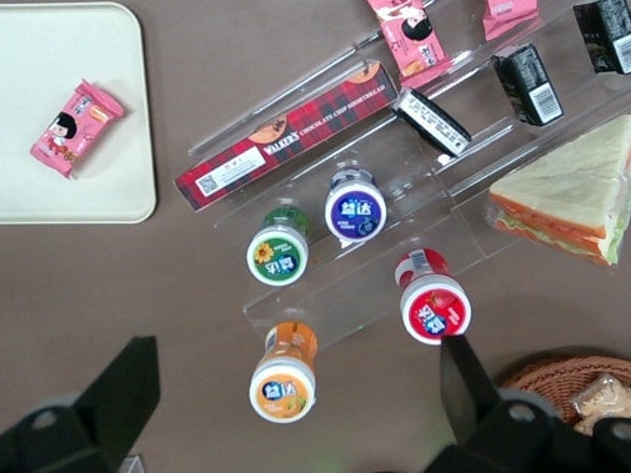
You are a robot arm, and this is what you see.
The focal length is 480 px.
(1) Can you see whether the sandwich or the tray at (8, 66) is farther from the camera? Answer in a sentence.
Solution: Seen from the camera, of the sandwich and the tray at (8, 66) the further one is the tray.
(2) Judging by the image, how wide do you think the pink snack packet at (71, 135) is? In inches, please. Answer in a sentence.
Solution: The pink snack packet at (71, 135) measures 2.0 inches across.
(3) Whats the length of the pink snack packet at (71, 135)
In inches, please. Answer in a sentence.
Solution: The span of the pink snack packet at (71, 135) along its longest direction is 4.4 inches.
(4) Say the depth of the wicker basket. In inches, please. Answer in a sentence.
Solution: Relative to the camera, the wicker basket sits at a depth of 24.0 inches.
